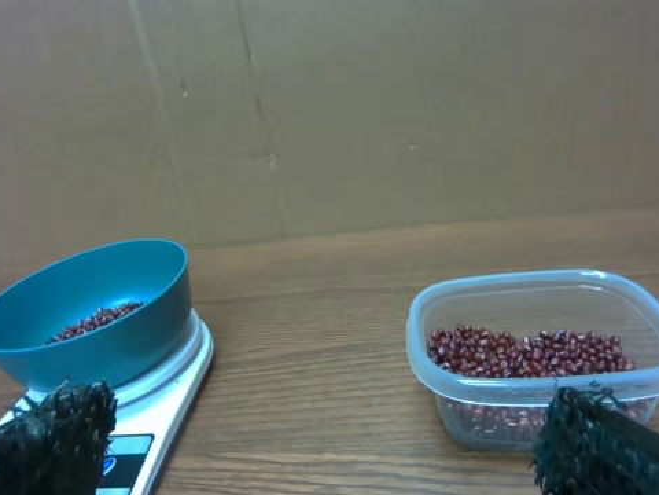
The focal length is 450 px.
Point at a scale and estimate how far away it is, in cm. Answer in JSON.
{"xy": [154, 399], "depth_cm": 35.0}
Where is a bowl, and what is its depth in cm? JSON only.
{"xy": [131, 270], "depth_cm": 44.6}
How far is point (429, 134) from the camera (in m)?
0.573
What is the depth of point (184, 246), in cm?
69.0
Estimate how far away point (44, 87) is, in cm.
61.4
